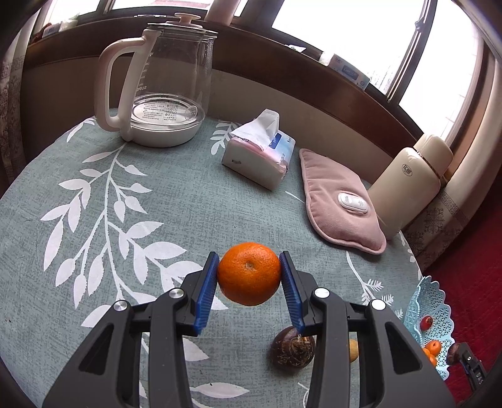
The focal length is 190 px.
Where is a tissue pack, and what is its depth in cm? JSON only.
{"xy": [265, 167], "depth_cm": 26.8}
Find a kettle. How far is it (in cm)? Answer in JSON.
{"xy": [164, 98], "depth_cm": 25.7}
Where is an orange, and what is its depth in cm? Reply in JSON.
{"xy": [250, 266], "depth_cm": 10.3}
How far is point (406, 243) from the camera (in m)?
0.366
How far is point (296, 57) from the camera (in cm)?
33.8
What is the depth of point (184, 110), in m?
0.264
